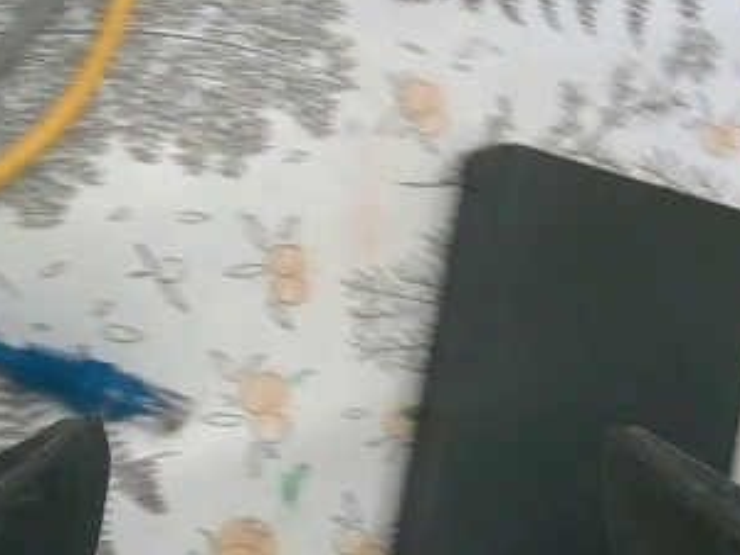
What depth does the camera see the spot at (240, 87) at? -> around 26 cm
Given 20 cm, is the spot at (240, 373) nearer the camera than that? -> no
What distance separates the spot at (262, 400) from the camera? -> around 26 cm
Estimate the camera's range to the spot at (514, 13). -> around 29 cm
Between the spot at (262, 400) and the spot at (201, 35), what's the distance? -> around 10 cm
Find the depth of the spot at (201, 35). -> around 26 cm
